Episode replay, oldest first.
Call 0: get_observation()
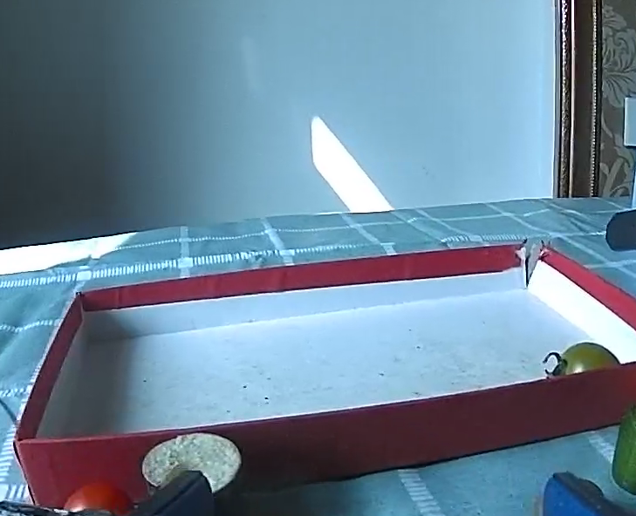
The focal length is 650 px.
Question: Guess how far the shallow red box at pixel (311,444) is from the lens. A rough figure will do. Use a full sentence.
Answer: From the viewpoint of this photo, the shallow red box at pixel (311,444) is 0.24 m away.

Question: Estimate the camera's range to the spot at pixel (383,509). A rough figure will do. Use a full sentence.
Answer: Along the camera's viewing axis, the spot at pixel (383,509) is 0.23 m out.

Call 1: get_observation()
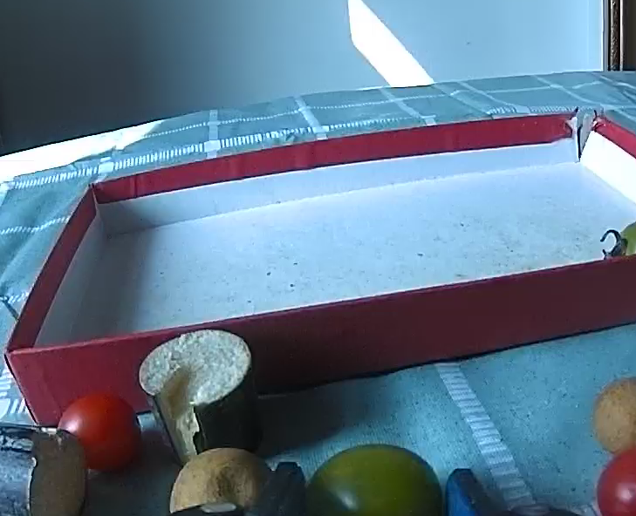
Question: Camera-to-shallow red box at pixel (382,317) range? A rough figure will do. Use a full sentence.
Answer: From the look of it, the shallow red box at pixel (382,317) is 0.21 m from the camera.

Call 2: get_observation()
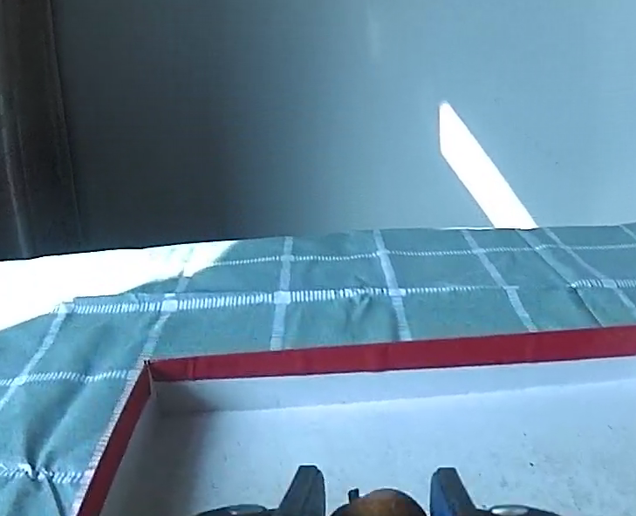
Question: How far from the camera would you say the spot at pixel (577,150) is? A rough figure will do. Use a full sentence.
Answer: The distance from the camera to the spot at pixel (577,150) is 1.02 m.

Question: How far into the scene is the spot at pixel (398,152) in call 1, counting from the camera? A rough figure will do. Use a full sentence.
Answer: The distance from the camera to the spot at pixel (398,152) in call 1 is 0.39 m.

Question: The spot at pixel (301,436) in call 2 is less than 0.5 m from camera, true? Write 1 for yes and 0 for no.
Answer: 1

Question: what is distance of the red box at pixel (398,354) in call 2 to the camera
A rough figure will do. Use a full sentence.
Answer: The distance from the camera to the red box at pixel (398,354) in call 2 is 0.35 m.

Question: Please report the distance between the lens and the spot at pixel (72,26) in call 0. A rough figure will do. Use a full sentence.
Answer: The spot at pixel (72,26) in call 0 appears at a camera distance of 1.15 m.

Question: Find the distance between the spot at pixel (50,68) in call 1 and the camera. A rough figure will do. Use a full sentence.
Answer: The spot at pixel (50,68) in call 1 appears at a camera distance of 1.18 m.

